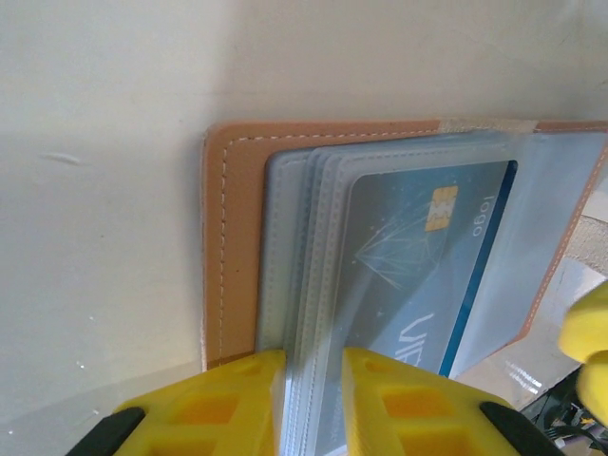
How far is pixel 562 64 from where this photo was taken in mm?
120

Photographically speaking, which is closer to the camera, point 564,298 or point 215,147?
point 215,147

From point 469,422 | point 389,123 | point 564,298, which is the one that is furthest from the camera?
point 564,298

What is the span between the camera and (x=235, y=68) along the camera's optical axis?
0.212ft

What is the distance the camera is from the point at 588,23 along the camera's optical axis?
11.8 centimetres

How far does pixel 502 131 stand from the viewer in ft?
0.34

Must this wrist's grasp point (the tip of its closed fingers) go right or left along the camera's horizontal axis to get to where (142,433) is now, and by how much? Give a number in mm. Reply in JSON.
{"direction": "left", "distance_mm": 26}

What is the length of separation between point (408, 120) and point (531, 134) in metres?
0.04

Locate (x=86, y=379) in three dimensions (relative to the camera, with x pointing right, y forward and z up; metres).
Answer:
(-0.043, 0.073, -0.030)

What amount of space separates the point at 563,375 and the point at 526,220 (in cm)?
25.9

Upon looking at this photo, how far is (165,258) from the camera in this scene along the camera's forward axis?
72mm

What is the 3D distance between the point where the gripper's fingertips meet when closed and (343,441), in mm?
38

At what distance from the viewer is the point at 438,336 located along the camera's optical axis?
120 mm

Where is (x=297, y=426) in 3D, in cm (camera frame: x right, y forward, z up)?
(-0.2, 9.9, -5.3)

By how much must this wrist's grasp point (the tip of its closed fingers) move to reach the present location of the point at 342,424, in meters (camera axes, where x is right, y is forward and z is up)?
(0.010, 0.015, -0.023)

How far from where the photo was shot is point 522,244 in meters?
0.13

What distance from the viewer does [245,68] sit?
66 mm

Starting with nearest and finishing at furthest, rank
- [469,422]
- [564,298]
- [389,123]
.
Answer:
1. [469,422]
2. [389,123]
3. [564,298]

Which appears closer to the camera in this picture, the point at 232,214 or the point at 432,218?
the point at 232,214

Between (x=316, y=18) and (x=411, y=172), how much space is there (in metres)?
0.04

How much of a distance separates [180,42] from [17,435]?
0.254 feet

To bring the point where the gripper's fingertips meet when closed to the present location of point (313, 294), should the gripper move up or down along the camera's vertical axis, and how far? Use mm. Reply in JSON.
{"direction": "up", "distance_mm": 20}

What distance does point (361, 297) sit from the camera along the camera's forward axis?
0.09 metres

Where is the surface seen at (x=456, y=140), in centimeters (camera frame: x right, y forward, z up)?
(3.7, 9.1, 2.1)

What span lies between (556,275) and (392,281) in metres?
0.15

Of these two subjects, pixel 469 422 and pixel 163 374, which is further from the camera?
pixel 163 374

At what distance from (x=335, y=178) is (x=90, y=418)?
7.1 centimetres
